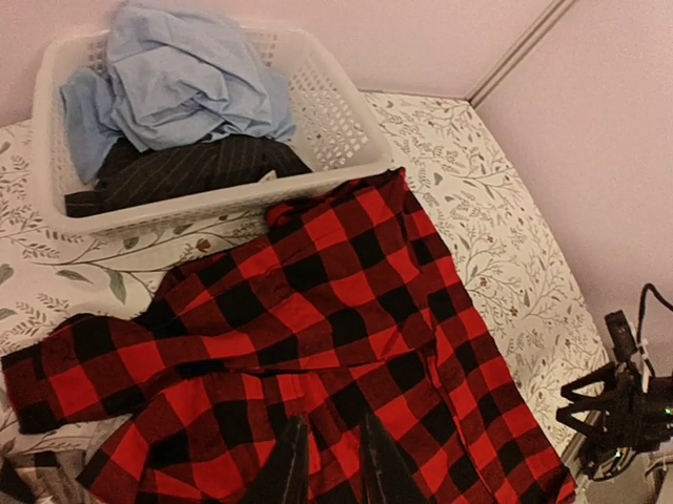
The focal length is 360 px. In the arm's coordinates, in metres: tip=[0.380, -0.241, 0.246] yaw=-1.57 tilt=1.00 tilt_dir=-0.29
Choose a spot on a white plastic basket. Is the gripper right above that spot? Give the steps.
White plastic basket: at (340, 141)
Where the gripper would land: (230, 421)
Gap right in the image ≈ 0.088 m
Gap up in the image ≈ 0.313 m
Image right, in the arm's axes = (cos(yaw), sin(yaw)) = (cos(-1.57), sin(-1.57)) = (0.001, -1.000)
Image up, in the arm's axes = (-sin(yaw), cos(yaw)) = (1.000, 0.001)
Move = gap right * image right + gap up * image up = 0.088 * (0.001, -1.000) + 0.313 * (1.000, 0.001) = (0.313, -0.088) m
New position = tip + move = (0.380, -0.241) + (0.313, -0.088) = (0.693, -0.329) m
Length of the move = sqrt(0.313^2 + (-0.088)^2) = 0.325 m
Lined up (within 0.02 m)? 0.325 >= 0.02, so no
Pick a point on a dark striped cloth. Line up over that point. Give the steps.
Dark striped cloth: at (134, 179)
Where the gripper would land: (230, 421)
Gap right in the image ≈ -0.113 m
Gap up in the image ≈ 0.177 m
Image right, in the arm's axes = (cos(yaw), sin(yaw)) = (cos(-1.57), sin(-1.57)) = (0.001, -1.000)
Image up, in the arm's axes = (-sin(yaw), cos(yaw)) = (1.000, 0.001)
Move = gap right * image right + gap up * image up = -0.113 * (0.001, -1.000) + 0.177 * (1.000, 0.001) = (0.177, 0.113) m
New position = tip + move = (0.380, -0.241) + (0.177, 0.113) = (0.557, -0.128) m
Length of the move = sqrt(0.177^2 + 0.113^2) = 0.210 m
Lined up to begin with (within 0.02 m)? 0.210 >= 0.02, so no
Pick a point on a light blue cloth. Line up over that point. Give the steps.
Light blue cloth: at (185, 79)
Where the gripper would land: (230, 421)
Gap right in the image ≈ -0.099 m
Gap up in the image ≈ 0.282 m
Image right, in the arm's axes = (cos(yaw), sin(yaw)) = (cos(-1.57), sin(-1.57)) = (0.001, -1.000)
Image up, in the arm's axes = (-sin(yaw), cos(yaw)) = (1.000, 0.001)
Move = gap right * image right + gap up * image up = -0.099 * (0.001, -1.000) + 0.282 * (1.000, 0.001) = (0.282, 0.099) m
New position = tip + move = (0.380, -0.241) + (0.282, 0.099) = (0.662, -0.142) m
Length of the move = sqrt(0.282^2 + 0.099^2) = 0.299 m
Lined up to begin with (within 0.02 m)? 0.299 >= 0.02, so no
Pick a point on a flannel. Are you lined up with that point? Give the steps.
Flannel: at (340, 317)
Where the gripper would land: (230, 421)
Gap right in the image ≈ 0.101 m
Gap up in the image ≈ 0.107 m
Image right, in the arm's axes = (cos(yaw), sin(yaw)) = (cos(-1.57), sin(-1.57)) = (0.001, -1.000)
Image up, in the arm's axes = (-sin(yaw), cos(yaw)) = (1.000, 0.001)
Move = gap right * image right + gap up * image up = 0.101 * (0.001, -1.000) + 0.107 * (1.000, 0.001) = (0.107, -0.101) m
New position = tip + move = (0.380, -0.241) + (0.107, -0.101) = (0.487, -0.342) m
Length of the move = sqrt(0.107^2 + (-0.101)^2) = 0.147 m
Lined up (within 0.02 m)? 0.147 >= 0.02, so no
